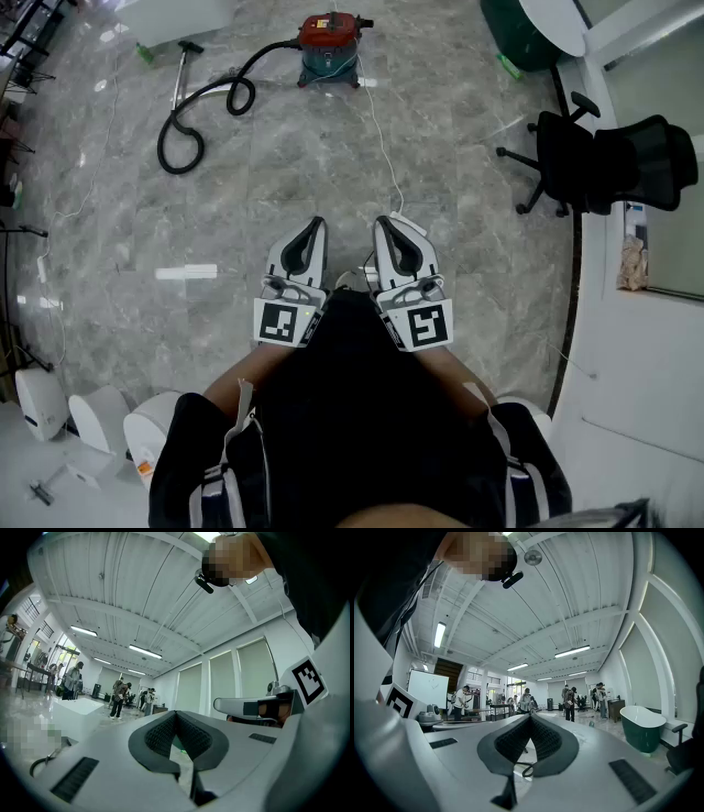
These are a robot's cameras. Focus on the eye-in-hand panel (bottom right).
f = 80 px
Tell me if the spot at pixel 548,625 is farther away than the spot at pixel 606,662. No.
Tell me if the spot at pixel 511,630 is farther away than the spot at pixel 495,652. No.
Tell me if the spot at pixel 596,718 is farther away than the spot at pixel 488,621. Yes.
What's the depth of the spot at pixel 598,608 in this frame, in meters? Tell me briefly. Maybe 1.31 meters.
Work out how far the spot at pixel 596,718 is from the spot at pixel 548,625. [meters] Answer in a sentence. My estimate is 4.32 meters.
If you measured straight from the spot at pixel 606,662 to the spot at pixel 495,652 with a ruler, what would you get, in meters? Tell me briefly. Best guess: 5.38 meters.
